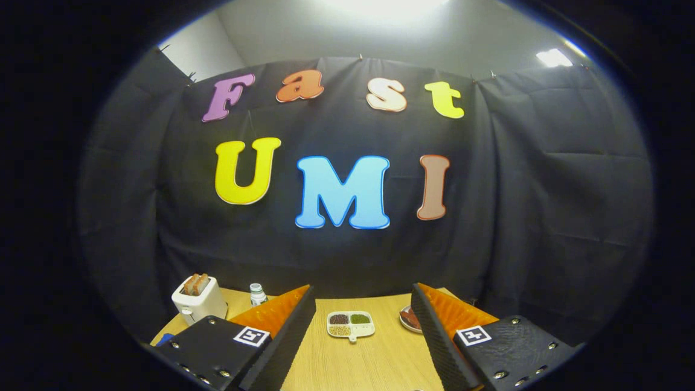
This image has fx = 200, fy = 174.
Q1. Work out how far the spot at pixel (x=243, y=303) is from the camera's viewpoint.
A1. The spot at pixel (x=243, y=303) sits about 58.6 centimeters away.

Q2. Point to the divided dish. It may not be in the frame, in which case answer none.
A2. (x=350, y=324)

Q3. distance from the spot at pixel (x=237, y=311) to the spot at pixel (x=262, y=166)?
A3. Roughly 64.1 centimeters.

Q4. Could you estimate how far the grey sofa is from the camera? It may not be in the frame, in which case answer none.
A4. none

